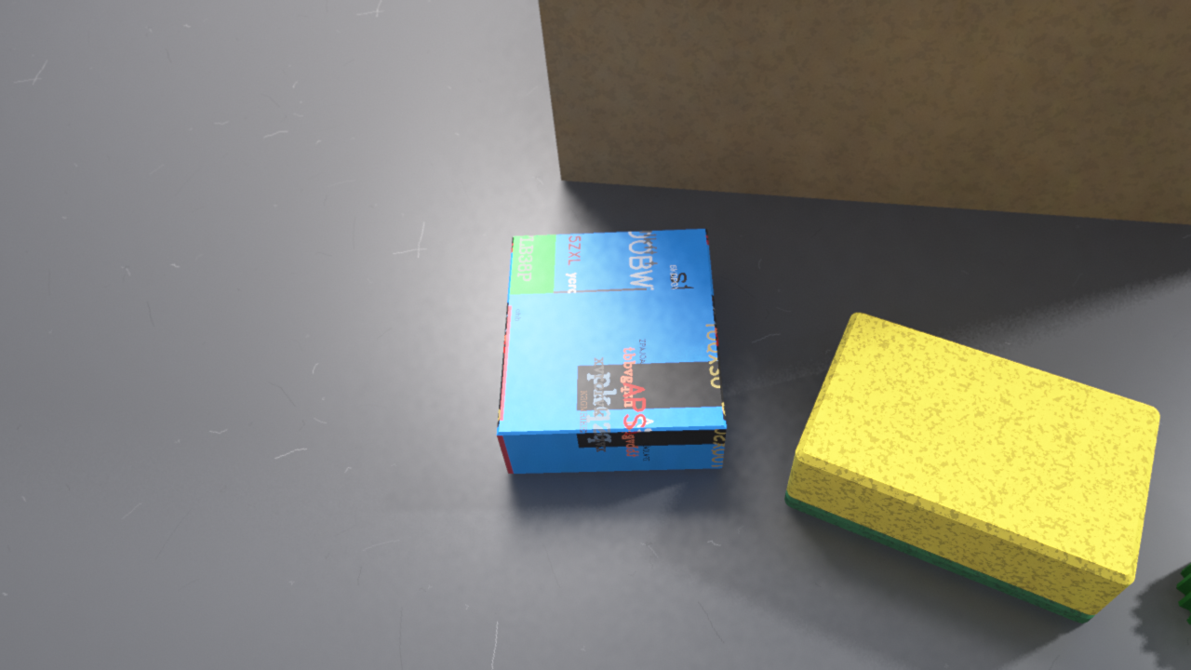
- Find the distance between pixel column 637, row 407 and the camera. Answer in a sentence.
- The camera sees pixel column 637, row 407 at a depth of 11.1 inches.
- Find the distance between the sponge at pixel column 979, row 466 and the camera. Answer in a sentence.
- The camera sees the sponge at pixel column 979, row 466 at a depth of 10.1 inches.
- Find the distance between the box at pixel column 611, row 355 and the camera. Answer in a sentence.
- The camera sees the box at pixel column 611, row 355 at a depth of 11.6 inches.
